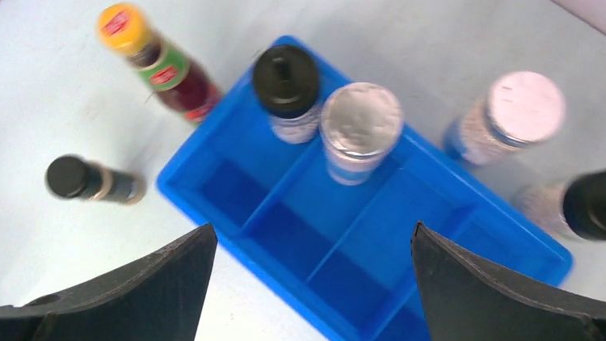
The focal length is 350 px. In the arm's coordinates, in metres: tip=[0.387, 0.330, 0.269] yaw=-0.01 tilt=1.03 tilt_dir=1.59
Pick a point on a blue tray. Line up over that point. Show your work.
Blue tray: at (316, 233)
Going straight down, the gripper lands at: (325, 237)
Gap right in the picture: about -0.010 m
Gap up in the picture: about 0.005 m
Picture right, in the arm's axes = (cos(yaw), sin(yaw)) = (cos(-0.01), sin(-0.01)) = (1.000, -0.010)
Picture up, in the arm's axes = (-sin(yaw), cos(yaw)) = (0.010, 1.000)
Move = gap right * picture right + gap up * picture up = -0.010 * (1.000, -0.010) + 0.005 * (0.010, 1.000) = (-0.010, 0.005) m
Goal = tip + move = (0.387, 0.330) + (-0.010, 0.005) = (0.377, 0.335) m
Length of the move = sqrt((-0.010)^2 + 0.005^2) = 0.011 m
Lined up before moving (within 0.02 m)? 0.011 < 0.02, so yes
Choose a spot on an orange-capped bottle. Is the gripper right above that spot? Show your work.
Orange-capped bottle: at (170, 72)
Going straight down, the gripper lands at: (325, 237)
Gap right in the picture: about -0.122 m
Gap up in the picture: about 0.132 m
Picture right, in the arm's axes = (cos(yaw), sin(yaw)) = (cos(-0.01), sin(-0.01)) = (1.000, -0.010)
Picture up, in the arm's axes = (-sin(yaw), cos(yaw)) = (0.010, 1.000)
Move = gap right * picture right + gap up * picture up = -0.122 * (1.000, -0.010) + 0.132 * (0.010, 1.000) = (-0.121, 0.133) m
Goal = tip + move = (0.387, 0.330) + (-0.121, 0.133) = (0.266, 0.463) m
Length of the move = sqrt((-0.121)^2 + 0.133^2) = 0.180 m
Lined up (within 0.02 m)? 0.180 >= 0.02, so no
